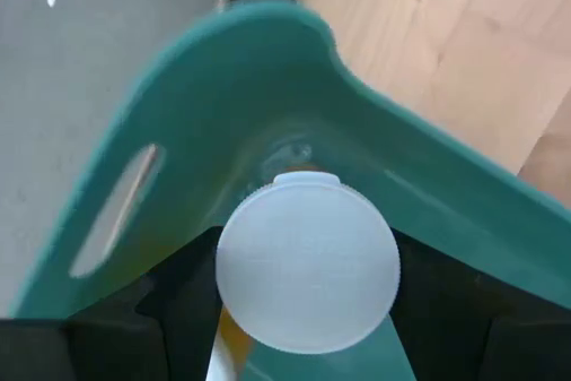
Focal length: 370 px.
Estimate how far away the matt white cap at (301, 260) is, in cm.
8.6
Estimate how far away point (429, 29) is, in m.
0.141
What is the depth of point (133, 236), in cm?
11.6
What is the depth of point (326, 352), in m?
0.086
